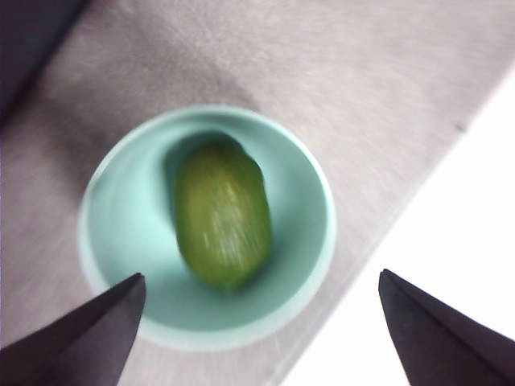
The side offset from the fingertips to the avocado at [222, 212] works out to 2.1 cm left.
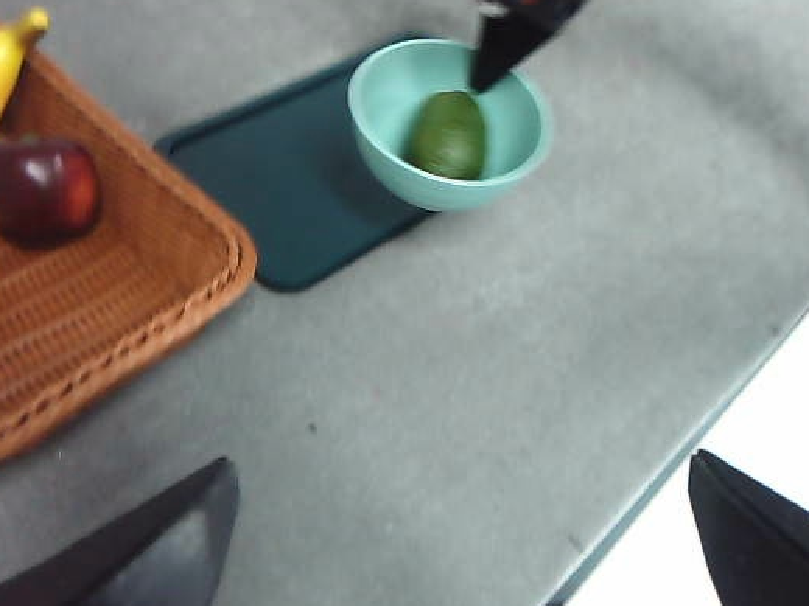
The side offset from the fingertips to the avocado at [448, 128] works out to 1.3 cm left.
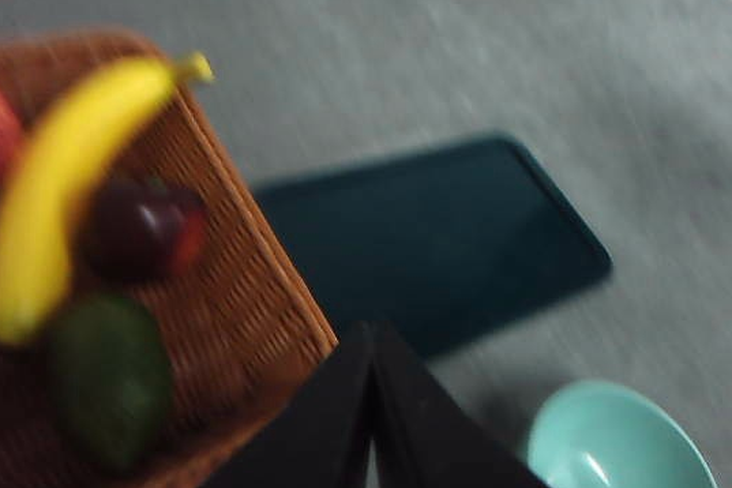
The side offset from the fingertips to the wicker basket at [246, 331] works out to 7.4 cm left.
